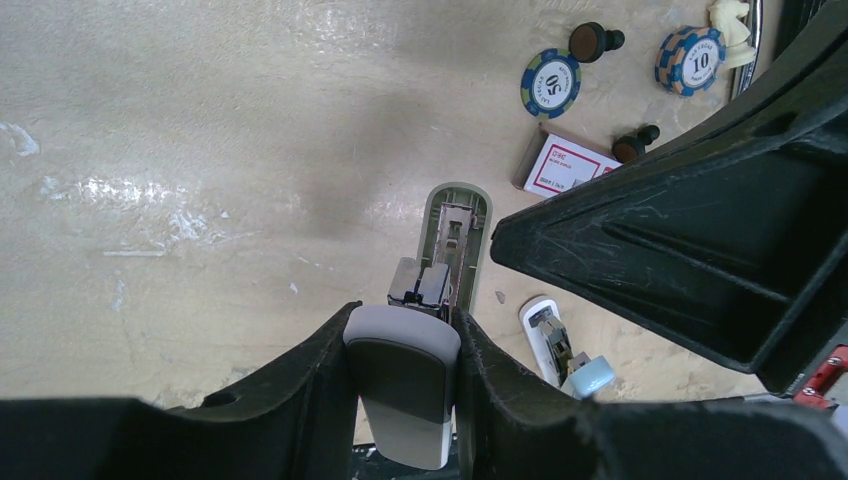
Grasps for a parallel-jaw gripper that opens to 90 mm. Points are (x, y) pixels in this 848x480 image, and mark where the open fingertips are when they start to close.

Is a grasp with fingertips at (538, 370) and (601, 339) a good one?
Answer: Yes

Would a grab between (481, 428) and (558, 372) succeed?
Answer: No

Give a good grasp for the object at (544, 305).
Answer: [[547, 378], [600, 347]]

